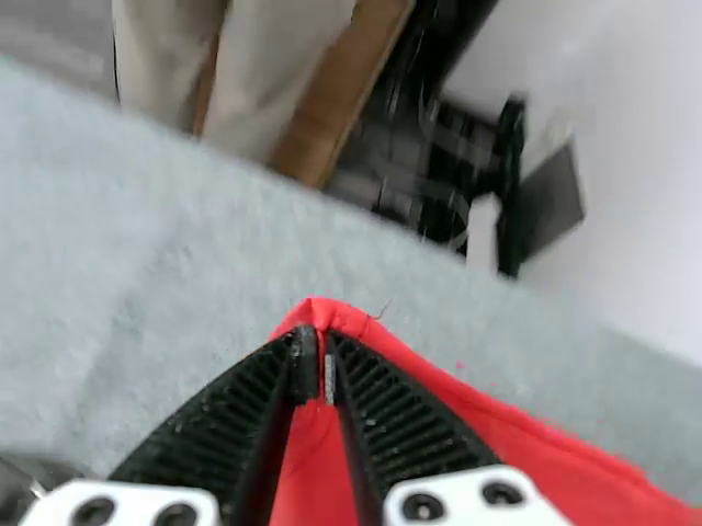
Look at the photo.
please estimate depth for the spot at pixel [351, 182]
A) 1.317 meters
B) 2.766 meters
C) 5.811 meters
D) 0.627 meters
A
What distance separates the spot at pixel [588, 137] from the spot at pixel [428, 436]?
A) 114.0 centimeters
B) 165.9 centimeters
A
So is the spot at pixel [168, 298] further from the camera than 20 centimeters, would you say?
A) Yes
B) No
A
